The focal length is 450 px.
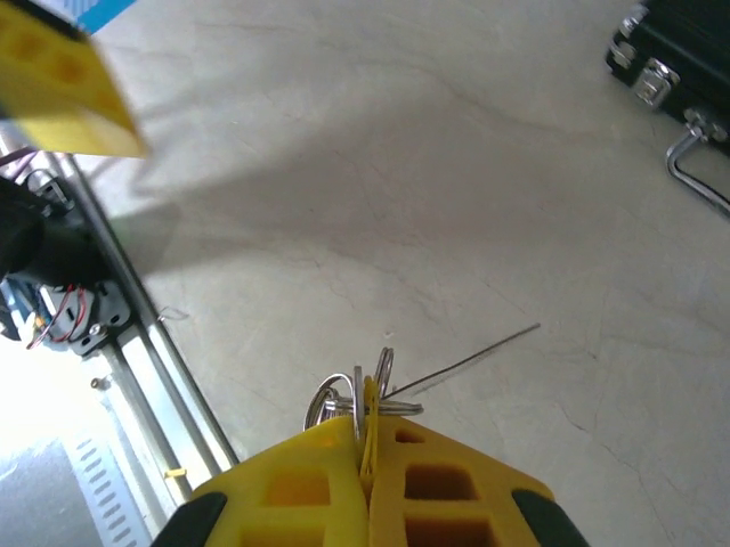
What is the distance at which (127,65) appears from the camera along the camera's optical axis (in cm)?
51.8

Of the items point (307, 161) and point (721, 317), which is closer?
point (721, 317)

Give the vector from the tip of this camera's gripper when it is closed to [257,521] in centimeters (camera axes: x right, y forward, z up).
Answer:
(-1.5, -3.4, 0.2)

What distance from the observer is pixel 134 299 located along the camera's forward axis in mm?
435

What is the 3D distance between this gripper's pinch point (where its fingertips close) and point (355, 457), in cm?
2.0

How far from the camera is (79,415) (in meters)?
0.415

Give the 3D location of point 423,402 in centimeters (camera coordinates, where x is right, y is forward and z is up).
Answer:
(5.1, 35.8, -10.2)

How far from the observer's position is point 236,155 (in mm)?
454

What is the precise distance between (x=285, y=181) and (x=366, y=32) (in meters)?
0.181

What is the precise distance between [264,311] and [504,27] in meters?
0.356

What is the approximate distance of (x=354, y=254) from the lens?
40.2 cm

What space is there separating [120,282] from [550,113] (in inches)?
17.17

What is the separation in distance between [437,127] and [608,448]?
0.989 ft

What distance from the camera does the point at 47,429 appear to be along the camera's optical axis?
1.369ft

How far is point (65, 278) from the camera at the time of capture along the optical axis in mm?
421

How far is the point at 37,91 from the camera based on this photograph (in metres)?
0.141

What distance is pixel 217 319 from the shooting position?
0.412 m

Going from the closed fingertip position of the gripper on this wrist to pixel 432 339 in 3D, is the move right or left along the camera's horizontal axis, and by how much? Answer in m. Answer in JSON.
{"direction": "right", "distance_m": 0.059}

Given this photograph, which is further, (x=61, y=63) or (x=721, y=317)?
(x=721, y=317)

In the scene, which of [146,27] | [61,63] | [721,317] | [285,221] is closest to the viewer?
[61,63]

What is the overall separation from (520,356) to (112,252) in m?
0.401

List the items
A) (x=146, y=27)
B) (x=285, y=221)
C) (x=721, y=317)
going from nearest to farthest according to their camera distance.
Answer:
(x=721, y=317)
(x=285, y=221)
(x=146, y=27)

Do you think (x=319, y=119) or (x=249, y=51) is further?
(x=249, y=51)

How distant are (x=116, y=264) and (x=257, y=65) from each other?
255 mm

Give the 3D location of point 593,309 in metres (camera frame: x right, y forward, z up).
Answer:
(0.184, 0.350, -0.027)

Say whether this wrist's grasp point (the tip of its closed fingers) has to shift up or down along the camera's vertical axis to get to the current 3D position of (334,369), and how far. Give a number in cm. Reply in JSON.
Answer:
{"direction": "down", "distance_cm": 4.5}

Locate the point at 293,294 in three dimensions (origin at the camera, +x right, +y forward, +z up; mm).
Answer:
(-59, 403, -18)
